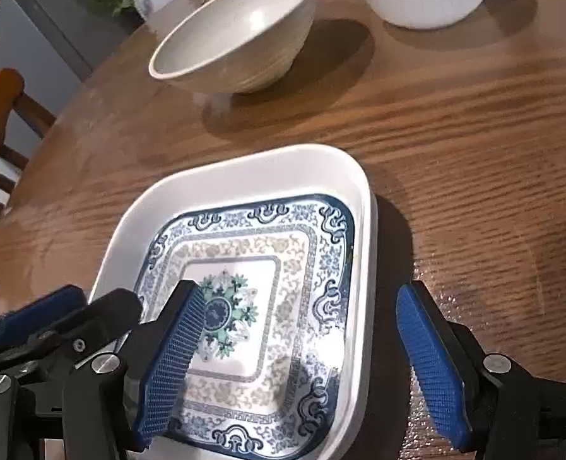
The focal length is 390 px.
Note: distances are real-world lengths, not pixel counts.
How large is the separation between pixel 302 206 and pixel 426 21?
148mm

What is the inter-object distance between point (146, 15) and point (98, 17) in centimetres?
23.0

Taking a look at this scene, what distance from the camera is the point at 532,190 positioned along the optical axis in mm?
152

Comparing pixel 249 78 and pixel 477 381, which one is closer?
pixel 477 381

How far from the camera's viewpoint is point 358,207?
161mm

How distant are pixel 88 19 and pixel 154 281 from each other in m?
1.344

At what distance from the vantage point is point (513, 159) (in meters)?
0.165

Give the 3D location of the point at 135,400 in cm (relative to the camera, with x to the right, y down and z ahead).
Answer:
(-3.0, 3.6, 7.1)

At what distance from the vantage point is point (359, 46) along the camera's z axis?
0.275 m

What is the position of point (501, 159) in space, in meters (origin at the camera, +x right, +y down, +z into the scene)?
(0.108, -0.033, 0.168)

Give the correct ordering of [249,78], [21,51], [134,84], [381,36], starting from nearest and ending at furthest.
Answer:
[249,78] → [381,36] → [134,84] → [21,51]

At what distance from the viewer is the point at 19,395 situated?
0.068m

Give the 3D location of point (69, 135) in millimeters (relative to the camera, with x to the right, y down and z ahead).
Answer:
(-313, -128, 493)

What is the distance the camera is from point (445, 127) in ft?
0.640

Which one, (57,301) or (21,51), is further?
(21,51)

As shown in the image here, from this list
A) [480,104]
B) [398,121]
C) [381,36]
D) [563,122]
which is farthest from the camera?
[381,36]

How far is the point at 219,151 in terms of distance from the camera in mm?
280

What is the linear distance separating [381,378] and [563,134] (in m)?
0.148

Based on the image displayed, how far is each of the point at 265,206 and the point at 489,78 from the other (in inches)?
6.06

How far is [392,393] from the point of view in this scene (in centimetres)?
13.9

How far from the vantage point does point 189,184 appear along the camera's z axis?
0.672ft

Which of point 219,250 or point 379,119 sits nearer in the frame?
point 219,250

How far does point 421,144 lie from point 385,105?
1.76 inches
